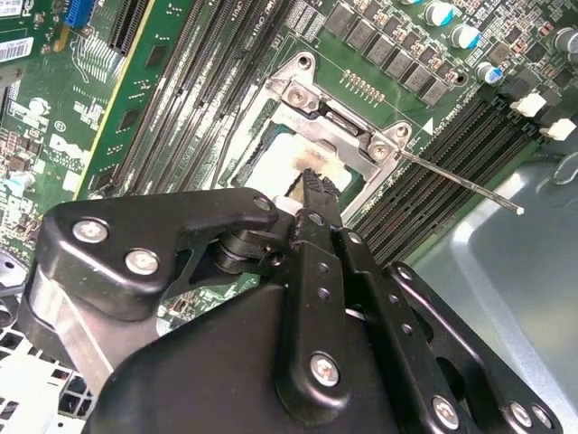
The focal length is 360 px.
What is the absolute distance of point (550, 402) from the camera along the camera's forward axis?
0.12 m

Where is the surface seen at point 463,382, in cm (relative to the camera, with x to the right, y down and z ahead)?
(4.6, 4.4, 9.3)

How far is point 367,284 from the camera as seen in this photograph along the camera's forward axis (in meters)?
0.10

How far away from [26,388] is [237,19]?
254mm

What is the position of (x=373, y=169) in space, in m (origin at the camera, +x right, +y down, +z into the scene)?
(0.041, -0.022, 0.172)

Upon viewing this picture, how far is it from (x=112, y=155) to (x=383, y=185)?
0.13 meters

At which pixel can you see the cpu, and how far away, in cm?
(271,164), 17.2 cm

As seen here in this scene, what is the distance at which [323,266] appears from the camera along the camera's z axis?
0.307 ft

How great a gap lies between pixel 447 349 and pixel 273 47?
0.13 metres

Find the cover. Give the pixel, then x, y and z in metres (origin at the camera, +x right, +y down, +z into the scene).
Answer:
[334,126], at (0.021, -0.040, 0.163)

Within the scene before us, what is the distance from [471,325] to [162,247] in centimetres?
14.8

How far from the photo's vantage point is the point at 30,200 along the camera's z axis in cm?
19.4

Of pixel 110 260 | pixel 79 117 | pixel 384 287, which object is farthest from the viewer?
pixel 79 117

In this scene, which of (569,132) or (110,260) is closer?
(110,260)

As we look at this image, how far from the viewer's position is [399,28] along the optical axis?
0.14 m

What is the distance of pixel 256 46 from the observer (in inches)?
5.87

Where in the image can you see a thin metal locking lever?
[461,180]

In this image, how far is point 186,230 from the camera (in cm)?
8.6

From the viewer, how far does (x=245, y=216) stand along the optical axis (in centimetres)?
10.6

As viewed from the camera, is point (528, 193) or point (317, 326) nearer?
point (317, 326)
